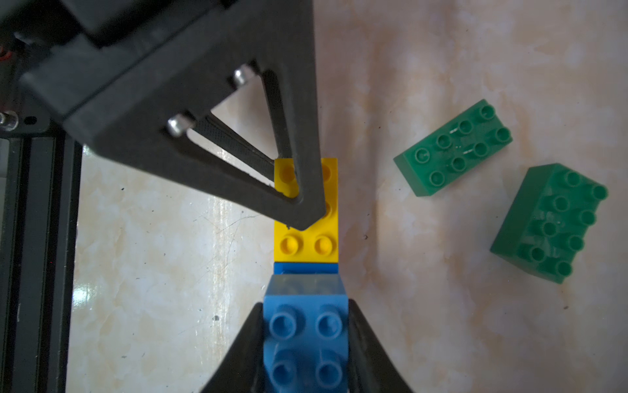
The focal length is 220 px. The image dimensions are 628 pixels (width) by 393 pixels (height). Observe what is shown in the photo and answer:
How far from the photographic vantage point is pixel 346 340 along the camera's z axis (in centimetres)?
8.1

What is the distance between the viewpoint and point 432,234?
0.160m

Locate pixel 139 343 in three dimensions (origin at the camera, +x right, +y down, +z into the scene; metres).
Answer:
(-0.126, 0.107, 0.165)

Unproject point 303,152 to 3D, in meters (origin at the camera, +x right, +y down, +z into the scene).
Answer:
(-0.002, -0.013, 0.081)

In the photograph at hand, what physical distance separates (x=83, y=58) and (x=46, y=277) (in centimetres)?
22.3

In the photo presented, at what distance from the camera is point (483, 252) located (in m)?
0.157

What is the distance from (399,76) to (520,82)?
0.289 ft

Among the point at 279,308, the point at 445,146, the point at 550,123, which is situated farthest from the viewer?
the point at 550,123

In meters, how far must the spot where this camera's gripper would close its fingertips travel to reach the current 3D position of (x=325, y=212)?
0.043

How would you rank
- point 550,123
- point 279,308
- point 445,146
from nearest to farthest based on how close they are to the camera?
1. point 279,308
2. point 445,146
3. point 550,123

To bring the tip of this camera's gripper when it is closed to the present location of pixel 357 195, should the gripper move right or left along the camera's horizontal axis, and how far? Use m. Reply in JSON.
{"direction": "right", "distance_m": 0.037}

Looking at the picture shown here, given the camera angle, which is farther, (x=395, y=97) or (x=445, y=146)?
(x=395, y=97)

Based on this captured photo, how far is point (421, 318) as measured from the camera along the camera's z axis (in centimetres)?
15.6

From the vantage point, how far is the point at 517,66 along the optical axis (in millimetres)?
164

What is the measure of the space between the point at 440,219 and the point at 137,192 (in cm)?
23.2

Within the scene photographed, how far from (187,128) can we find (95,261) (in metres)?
0.186

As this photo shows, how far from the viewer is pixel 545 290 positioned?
0.154 meters

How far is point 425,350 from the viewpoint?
15.5 cm

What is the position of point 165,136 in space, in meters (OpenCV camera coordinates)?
(-0.038, -0.014, 0.060)

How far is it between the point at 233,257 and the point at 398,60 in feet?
0.618

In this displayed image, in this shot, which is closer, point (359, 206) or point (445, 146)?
point (445, 146)

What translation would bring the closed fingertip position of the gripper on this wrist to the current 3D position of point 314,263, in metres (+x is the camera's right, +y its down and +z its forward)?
(0.003, -0.019, 0.009)

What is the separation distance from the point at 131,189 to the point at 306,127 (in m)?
0.171

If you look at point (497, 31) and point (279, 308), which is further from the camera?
point (497, 31)

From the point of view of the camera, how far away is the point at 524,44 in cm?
16.5

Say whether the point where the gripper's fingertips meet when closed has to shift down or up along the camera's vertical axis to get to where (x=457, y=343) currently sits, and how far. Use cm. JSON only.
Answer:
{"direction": "down", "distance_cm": 4.9}

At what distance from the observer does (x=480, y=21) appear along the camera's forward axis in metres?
0.168
